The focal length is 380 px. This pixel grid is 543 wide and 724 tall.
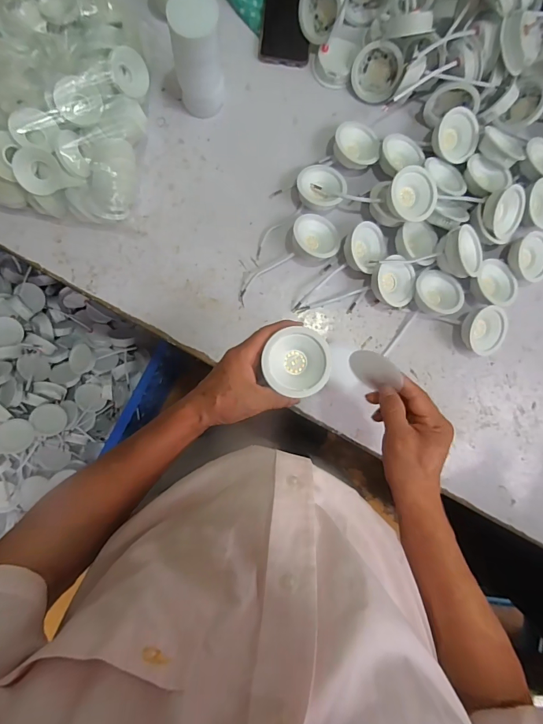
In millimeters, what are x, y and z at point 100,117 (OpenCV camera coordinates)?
(-232, -334, 506)

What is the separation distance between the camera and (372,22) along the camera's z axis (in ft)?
1.84

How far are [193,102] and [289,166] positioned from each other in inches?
6.56

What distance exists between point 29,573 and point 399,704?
28.3cm

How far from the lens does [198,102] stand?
546 millimetres

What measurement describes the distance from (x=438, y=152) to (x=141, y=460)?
1.896 ft

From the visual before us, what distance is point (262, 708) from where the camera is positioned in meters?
0.19

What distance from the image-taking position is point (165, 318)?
56.4cm

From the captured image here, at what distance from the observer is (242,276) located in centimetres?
57.0

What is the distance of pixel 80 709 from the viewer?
0.18m

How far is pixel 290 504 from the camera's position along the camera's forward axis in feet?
1.00

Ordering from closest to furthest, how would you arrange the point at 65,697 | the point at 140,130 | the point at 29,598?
the point at 65,697 < the point at 29,598 < the point at 140,130

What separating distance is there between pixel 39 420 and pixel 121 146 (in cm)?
62.1

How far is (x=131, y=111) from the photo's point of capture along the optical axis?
1.671ft

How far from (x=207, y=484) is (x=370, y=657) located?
0.589ft

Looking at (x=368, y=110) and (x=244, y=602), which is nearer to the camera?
(x=244, y=602)

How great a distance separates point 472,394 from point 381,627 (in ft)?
1.38

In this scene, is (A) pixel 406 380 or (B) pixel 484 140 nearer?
(A) pixel 406 380

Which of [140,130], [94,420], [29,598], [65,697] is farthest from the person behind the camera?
[94,420]

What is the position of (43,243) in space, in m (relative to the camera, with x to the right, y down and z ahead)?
(-0.339, -0.177, 0.559)

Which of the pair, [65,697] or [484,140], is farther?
[484,140]

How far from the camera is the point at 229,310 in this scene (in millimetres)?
568

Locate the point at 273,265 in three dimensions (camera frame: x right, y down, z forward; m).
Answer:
(0.002, -0.146, 0.570)
